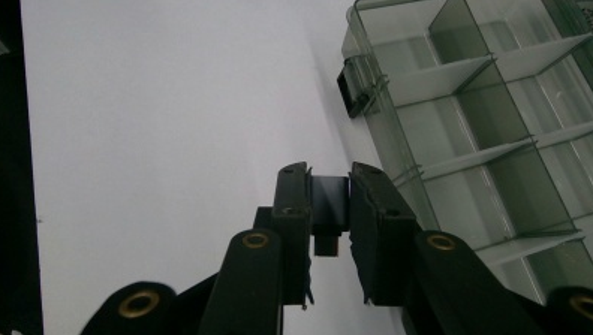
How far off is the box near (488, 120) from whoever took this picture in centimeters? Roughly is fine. 18
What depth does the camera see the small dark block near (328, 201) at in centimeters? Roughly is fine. 9
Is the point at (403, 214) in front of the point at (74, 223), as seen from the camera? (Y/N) Y
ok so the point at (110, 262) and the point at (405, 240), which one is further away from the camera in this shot point at (110, 262)
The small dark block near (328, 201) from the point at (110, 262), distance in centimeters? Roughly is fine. 14
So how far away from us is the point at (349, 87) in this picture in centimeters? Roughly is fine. 18
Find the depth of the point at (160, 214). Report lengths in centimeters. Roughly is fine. 18
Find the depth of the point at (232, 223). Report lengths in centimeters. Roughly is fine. 18
